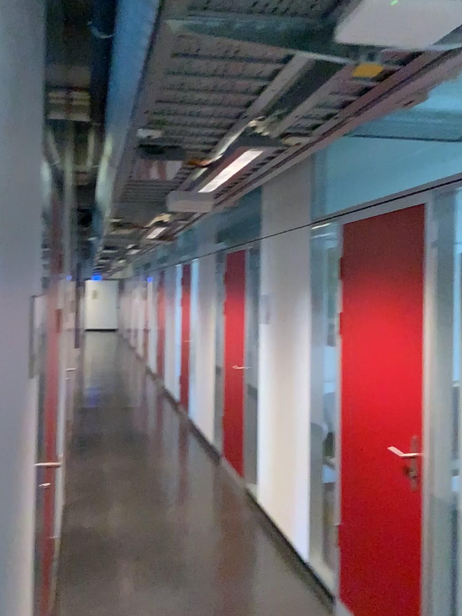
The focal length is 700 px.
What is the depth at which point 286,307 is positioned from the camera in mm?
4727

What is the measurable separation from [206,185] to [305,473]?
1.90 m

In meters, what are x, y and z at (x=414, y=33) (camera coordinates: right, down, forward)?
(0.38, -0.57, 1.44)

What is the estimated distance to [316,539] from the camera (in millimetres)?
4170

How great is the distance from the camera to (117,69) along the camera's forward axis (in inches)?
108

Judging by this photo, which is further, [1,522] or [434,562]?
[434,562]

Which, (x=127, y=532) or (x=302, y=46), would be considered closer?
(x=302, y=46)

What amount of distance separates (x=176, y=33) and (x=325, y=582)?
332 centimetres

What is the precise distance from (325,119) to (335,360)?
180 centimetres

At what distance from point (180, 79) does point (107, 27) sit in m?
0.98

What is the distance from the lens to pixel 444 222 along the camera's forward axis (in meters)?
2.80

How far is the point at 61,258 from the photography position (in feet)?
12.3

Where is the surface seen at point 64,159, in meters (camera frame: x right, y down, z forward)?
(-0.96, -0.86, 4.00)

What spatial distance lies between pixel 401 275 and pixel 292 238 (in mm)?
1620

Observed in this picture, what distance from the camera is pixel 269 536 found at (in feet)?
16.7

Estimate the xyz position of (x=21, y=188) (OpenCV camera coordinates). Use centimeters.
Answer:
(-41, -23, 135)

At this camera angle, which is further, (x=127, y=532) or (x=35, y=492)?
(x=127, y=532)

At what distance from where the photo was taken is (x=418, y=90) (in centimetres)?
207

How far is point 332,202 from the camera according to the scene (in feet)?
14.1

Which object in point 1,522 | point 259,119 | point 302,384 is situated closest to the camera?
point 1,522

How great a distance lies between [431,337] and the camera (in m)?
2.84

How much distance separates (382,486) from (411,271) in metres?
1.01

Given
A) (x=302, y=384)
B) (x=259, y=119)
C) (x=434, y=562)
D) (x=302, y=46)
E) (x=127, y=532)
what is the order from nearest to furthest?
(x=302, y=46)
(x=259, y=119)
(x=434, y=562)
(x=302, y=384)
(x=127, y=532)
